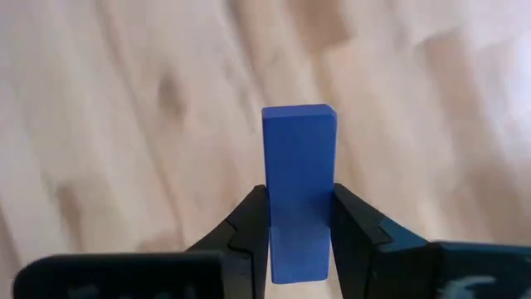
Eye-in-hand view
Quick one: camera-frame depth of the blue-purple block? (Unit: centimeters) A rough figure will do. Along the camera's viewing axis, the blue-purple block is 9cm out.
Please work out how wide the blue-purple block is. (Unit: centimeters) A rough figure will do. In reality, the blue-purple block is 2cm wide.
